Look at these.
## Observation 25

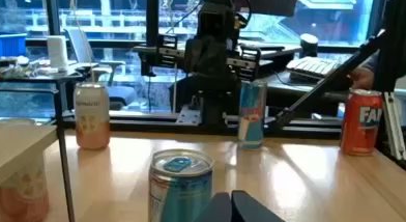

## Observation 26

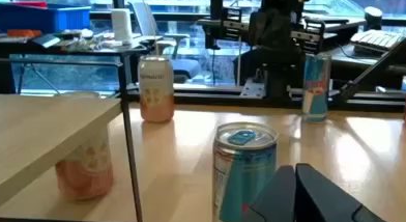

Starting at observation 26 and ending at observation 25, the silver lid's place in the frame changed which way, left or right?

Left.

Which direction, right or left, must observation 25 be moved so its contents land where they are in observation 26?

Right.

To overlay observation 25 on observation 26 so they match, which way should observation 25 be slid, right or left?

Right.

